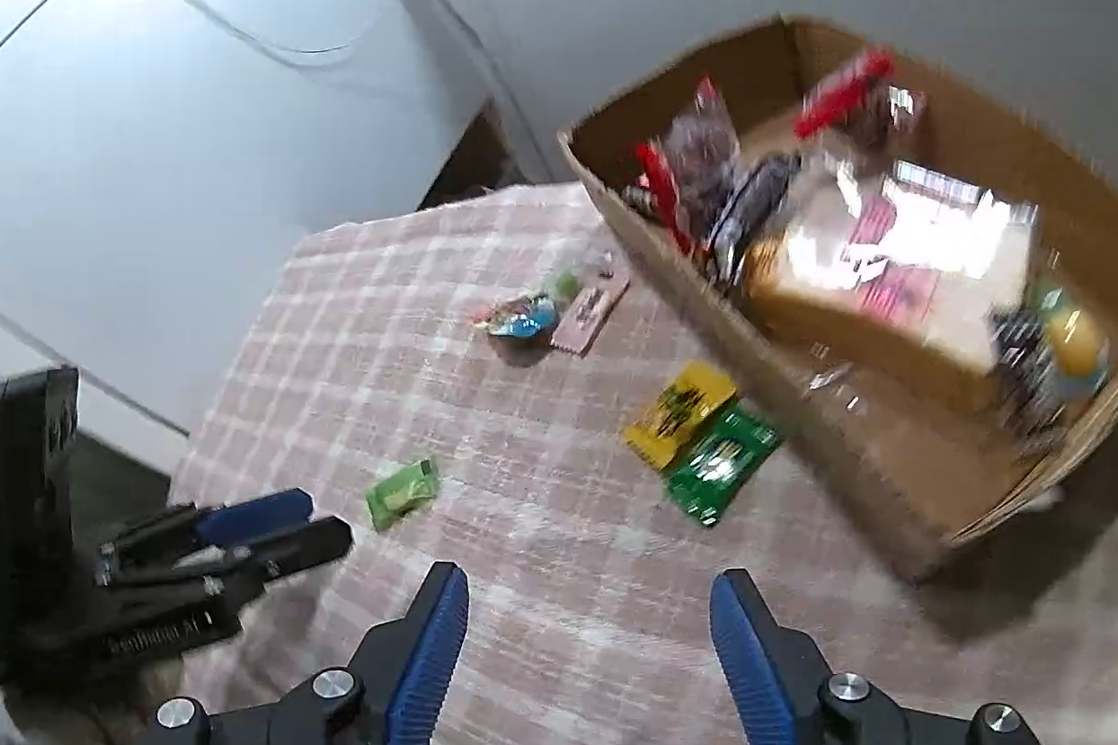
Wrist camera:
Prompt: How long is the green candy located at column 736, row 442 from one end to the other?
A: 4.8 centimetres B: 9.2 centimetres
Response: A

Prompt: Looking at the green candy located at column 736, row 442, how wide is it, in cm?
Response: 2.6 centimetres.

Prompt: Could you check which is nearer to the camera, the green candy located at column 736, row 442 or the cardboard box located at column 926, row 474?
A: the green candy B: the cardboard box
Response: B

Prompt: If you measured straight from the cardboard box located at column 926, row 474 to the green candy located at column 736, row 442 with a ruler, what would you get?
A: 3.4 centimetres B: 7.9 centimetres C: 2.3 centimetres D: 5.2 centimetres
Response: B

